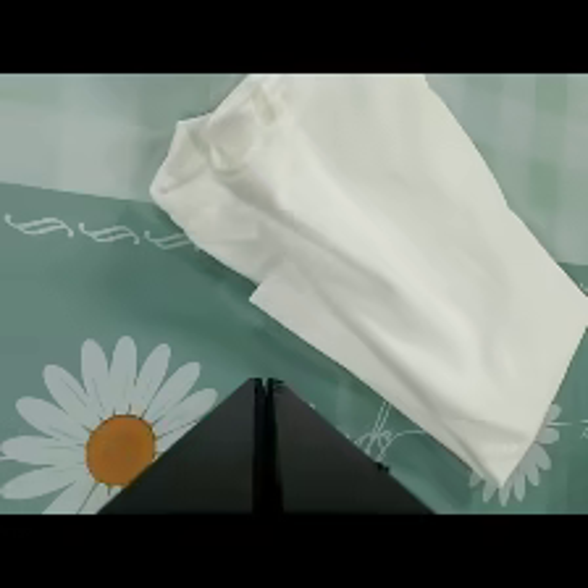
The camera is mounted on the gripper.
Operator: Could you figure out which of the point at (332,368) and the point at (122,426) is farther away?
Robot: point at (332,368)
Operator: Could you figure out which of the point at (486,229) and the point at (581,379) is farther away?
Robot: point at (581,379)
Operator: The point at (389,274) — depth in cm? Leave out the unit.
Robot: 38.5
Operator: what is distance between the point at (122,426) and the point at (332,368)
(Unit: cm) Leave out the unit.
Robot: 14.1
